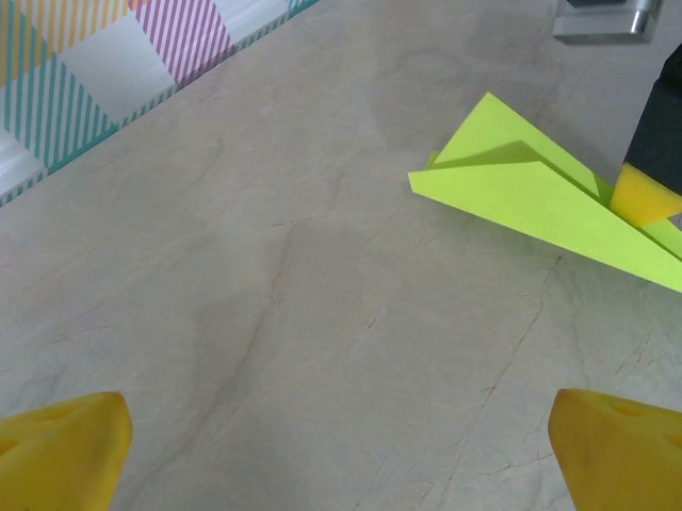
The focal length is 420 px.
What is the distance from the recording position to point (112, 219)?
0.38 metres

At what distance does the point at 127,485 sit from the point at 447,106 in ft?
1.20

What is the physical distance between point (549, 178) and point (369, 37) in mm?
313

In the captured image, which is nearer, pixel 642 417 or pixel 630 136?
pixel 642 417

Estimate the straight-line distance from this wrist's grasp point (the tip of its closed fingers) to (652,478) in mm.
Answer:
56

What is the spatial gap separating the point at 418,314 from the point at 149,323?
19.5cm

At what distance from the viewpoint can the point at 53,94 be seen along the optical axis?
430 mm

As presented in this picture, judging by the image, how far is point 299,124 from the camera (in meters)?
0.40

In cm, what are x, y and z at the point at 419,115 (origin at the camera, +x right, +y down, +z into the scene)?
(7.4, -12.4, 36.6)

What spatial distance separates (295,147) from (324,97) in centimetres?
7.0

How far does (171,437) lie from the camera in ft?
0.84

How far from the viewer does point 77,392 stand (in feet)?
0.95

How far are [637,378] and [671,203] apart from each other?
0.306 ft

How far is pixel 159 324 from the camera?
1.004ft

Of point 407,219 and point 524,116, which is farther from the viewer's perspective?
point 524,116

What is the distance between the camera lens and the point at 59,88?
0.43m

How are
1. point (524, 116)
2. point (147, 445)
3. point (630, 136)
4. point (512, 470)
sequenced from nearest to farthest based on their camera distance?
point (512, 470), point (147, 445), point (630, 136), point (524, 116)

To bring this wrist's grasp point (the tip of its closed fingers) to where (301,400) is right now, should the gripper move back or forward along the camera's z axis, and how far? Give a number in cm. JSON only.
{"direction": "forward", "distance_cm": 15.9}

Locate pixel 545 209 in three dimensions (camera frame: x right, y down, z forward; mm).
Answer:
(113, -26, 225)

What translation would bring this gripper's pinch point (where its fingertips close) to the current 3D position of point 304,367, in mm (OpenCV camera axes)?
(-20, 35, 170)

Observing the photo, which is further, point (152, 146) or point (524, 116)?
point (152, 146)

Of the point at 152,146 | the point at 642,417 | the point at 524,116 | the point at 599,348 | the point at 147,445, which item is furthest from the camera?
the point at 152,146

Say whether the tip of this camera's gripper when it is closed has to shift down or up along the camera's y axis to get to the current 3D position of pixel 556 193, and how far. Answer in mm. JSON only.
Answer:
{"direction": "up", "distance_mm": 69}

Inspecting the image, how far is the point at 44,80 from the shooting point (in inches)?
16.52

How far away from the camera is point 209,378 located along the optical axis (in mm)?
273

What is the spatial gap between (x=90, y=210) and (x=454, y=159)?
336 mm

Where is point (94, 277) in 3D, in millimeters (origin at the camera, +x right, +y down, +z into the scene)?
(-201, 17, 346)
